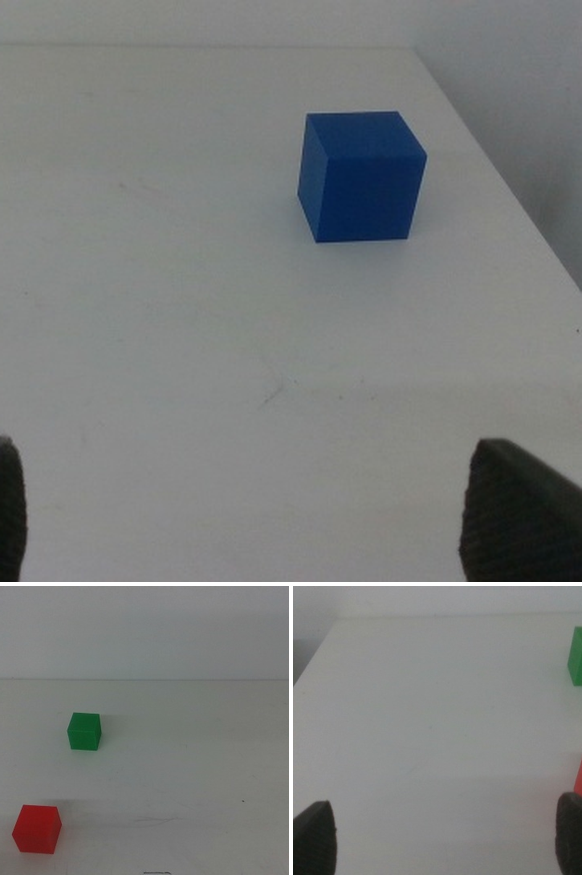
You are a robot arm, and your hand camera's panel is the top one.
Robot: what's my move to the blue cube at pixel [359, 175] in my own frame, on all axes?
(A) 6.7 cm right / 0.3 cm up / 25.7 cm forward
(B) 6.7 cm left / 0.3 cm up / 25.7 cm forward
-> A
